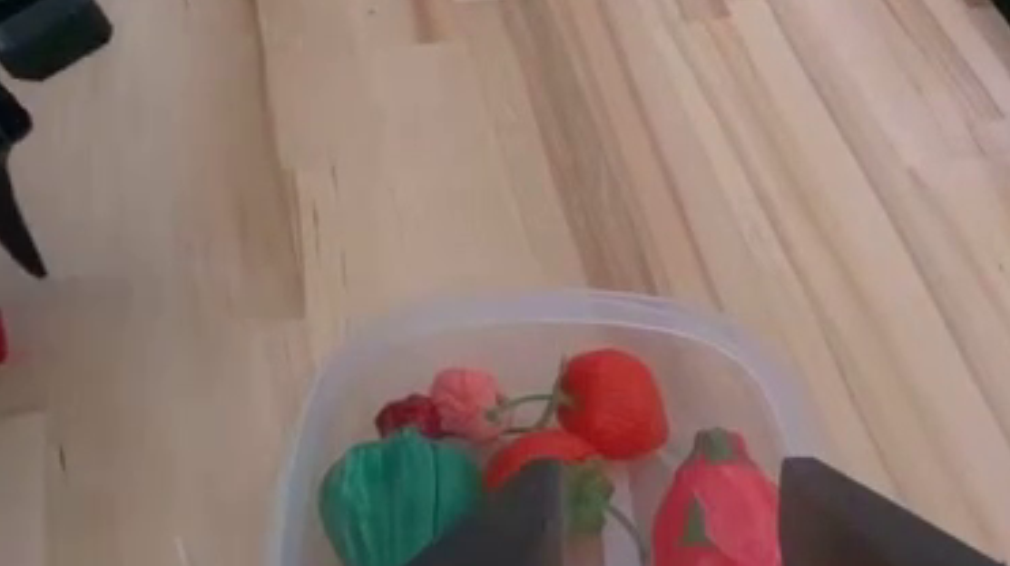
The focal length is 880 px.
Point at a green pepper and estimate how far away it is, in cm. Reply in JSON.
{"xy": [398, 493], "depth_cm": 26.5}
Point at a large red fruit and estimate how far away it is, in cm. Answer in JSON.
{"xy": [720, 556], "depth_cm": 26.1}
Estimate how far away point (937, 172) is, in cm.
42.0
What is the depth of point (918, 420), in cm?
35.1
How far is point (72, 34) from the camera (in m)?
0.265
